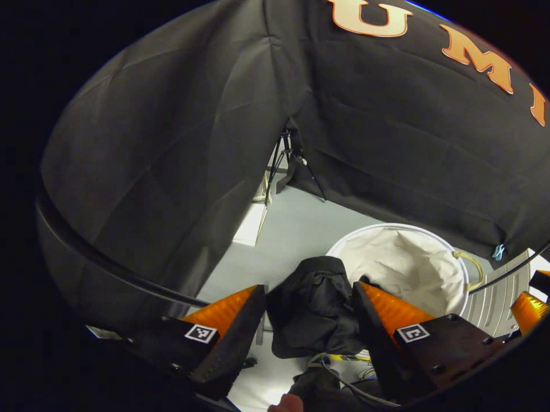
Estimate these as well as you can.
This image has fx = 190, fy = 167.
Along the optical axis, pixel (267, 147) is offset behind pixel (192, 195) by 18.5 cm.
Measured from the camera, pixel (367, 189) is 90.6 cm away.
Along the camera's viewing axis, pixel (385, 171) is 75.4 cm out.
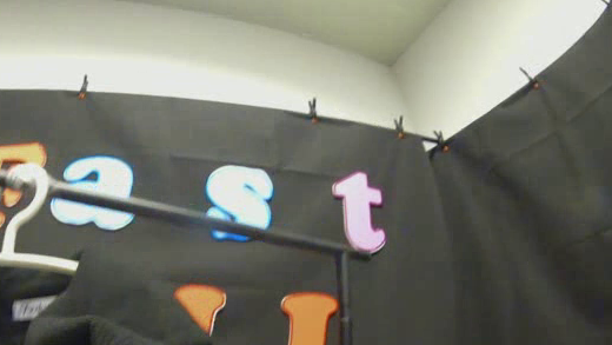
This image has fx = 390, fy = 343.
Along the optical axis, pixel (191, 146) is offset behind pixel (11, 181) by 88.6 cm.
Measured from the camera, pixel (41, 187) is 26.5 cm away.
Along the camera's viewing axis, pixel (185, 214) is 36.7 cm out.
